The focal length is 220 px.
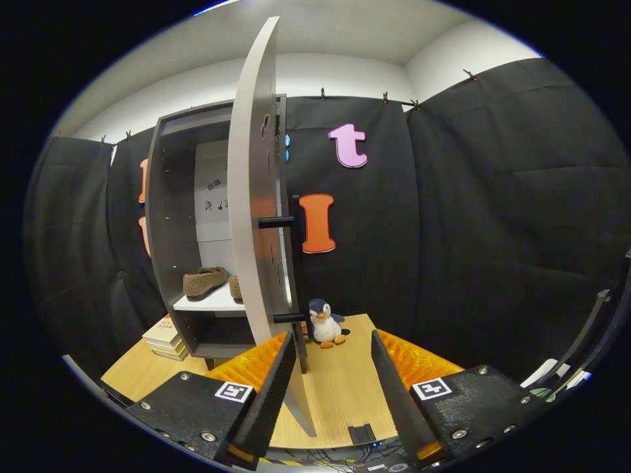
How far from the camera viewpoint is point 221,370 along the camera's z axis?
0.08 m

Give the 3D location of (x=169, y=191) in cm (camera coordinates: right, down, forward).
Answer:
(-44.8, -16.2, 53.8)

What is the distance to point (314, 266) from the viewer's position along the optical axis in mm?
1061

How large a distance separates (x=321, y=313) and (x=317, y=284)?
0.981 feet

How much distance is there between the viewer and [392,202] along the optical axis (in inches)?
41.13

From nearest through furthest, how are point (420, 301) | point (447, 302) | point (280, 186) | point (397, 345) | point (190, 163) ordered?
1. point (397, 345)
2. point (280, 186)
3. point (190, 163)
4. point (447, 302)
5. point (420, 301)

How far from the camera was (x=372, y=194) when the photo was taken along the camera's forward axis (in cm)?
103.8

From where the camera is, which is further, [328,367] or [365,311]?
[365,311]

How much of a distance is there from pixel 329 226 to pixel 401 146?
654mm

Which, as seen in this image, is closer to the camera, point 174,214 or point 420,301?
point 174,214

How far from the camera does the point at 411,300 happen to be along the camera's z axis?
109.5 centimetres

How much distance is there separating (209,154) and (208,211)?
26.5 cm

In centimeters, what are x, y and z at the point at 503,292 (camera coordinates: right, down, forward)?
(77.3, 25.7, 61.0)

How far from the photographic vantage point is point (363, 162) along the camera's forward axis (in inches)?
40.12

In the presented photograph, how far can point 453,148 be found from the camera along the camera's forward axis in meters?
0.80

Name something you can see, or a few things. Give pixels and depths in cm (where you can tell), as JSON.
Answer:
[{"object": "table", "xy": [338, 388], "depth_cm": 46.9}, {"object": "dark rack", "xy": [607, 315]}, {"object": "plush penguin", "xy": [325, 322], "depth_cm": 77.8}, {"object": "shoe cabinet", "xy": [170, 217], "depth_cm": 54.4}, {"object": "black bar handle", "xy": [296, 263]}, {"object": "white shelf", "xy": [213, 303], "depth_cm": 50.5}]

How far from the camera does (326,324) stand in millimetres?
772

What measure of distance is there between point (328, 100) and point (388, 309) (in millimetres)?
1396
